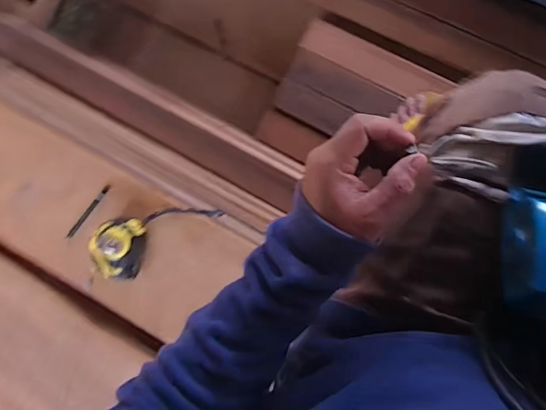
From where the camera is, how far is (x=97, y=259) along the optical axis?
25.82 inches

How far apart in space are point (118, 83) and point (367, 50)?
0.53m

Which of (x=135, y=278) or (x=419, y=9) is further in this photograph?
(x=419, y=9)

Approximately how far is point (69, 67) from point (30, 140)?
0.835ft

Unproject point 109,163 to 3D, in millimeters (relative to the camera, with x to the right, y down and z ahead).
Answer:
(-246, -70, 685)

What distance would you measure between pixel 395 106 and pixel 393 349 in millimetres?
548

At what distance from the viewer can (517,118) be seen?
13.67 inches

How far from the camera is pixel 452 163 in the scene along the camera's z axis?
1.196 feet

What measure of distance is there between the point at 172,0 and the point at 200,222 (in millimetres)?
620

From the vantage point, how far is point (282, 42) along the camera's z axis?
1058 mm

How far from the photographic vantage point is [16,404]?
0.75m

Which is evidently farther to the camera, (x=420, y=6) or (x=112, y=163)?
(x=420, y=6)

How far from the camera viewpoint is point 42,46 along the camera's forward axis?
873 mm

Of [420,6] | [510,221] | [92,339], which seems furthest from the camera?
[420,6]

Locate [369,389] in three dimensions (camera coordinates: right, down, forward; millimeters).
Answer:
(76, 137, 335)

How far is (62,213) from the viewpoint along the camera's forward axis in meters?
0.72

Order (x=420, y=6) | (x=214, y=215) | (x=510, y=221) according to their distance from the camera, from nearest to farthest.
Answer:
1. (x=510, y=221)
2. (x=214, y=215)
3. (x=420, y=6)

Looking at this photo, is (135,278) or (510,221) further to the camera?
(135,278)

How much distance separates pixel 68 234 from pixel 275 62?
636 millimetres

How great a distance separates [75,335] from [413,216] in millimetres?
572

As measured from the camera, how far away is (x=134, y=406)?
366mm

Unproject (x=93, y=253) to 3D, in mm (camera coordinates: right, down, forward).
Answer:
(-248, 62, 652)

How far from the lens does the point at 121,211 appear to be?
2.305 ft
